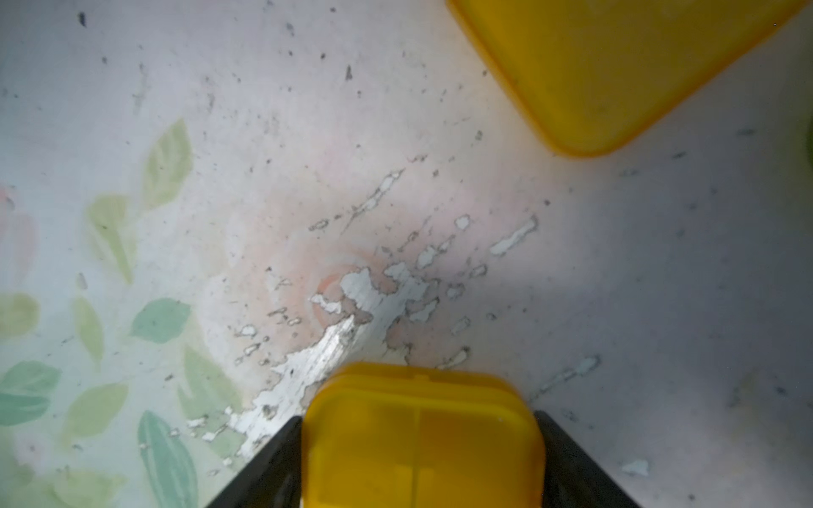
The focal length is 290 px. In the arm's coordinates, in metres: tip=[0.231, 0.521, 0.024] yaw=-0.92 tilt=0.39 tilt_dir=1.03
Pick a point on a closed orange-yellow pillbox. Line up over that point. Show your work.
Closed orange-yellow pillbox: pixel (422, 439)
Spot straight below the gripper: (410, 424)
Offset right in the image ≈ 0.005 m
Offset up in the image ≈ 0.007 m (as if seen from straight overhead; perspective puts the point's pixel below the landing spot)
Image right, in the arm's axes = (cos(yaw), sin(yaw)) = (cos(-0.92), sin(-0.92)) = (0.606, -0.796)
Image up, in the arm's axes = (-sin(yaw), cos(yaw)) = (0.796, 0.606)
Move = offset right · image right + offset up · image up = 0.005 · (0.606, -0.796) + 0.007 · (0.796, 0.606) = (0.009, 0.000) m
Goal = tip + move = (0.231, 0.521) + (0.009, 0.000) = (0.240, 0.521) m
Distance to move = √(0.009² + 0.000²) = 0.009 m
Lined up to begin with (within 0.02 m)? 0.009 < 0.02, so yes
